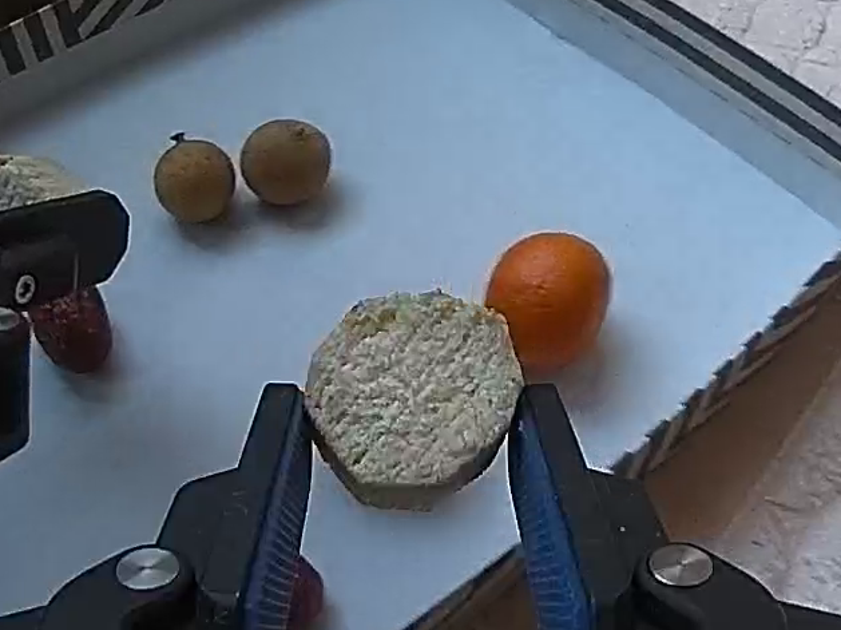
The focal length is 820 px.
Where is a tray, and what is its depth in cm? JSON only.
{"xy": [495, 88], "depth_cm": 26.5}
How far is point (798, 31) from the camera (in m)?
0.29
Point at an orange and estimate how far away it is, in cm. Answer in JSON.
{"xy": [547, 288], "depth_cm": 17.6}
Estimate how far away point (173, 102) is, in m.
0.27
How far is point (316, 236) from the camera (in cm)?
22.6
